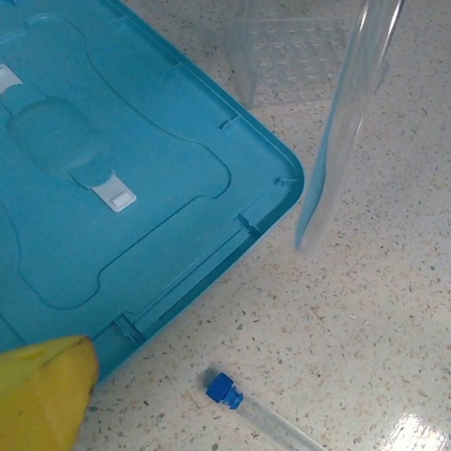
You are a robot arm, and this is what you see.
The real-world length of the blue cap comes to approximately 2 centimetres.
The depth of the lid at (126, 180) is 27 centimetres.
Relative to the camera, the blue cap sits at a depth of 22 centimetres.
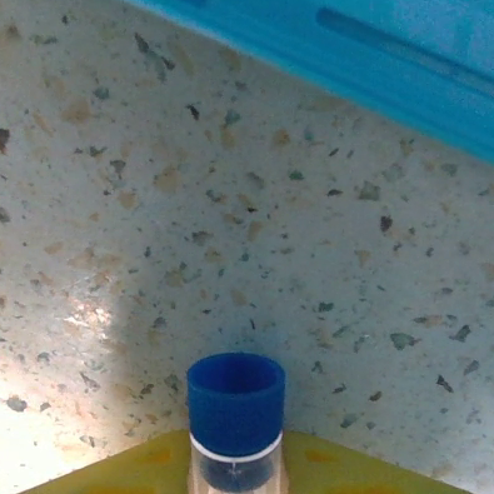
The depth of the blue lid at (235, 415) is 7 centimetres.
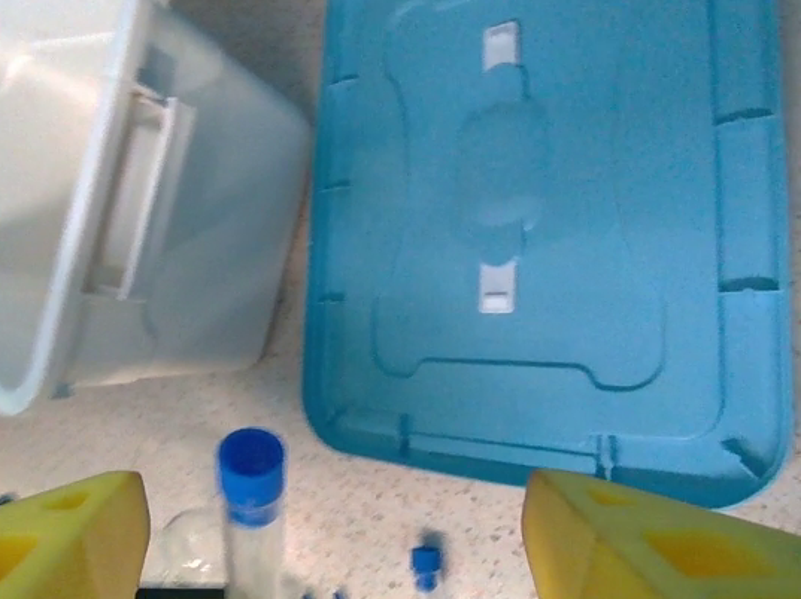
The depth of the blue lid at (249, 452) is 13 centimetres.
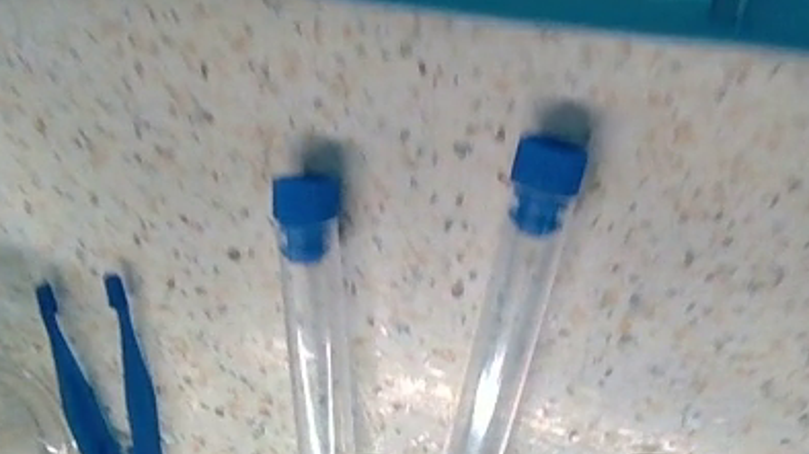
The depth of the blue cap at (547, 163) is 17 centimetres.
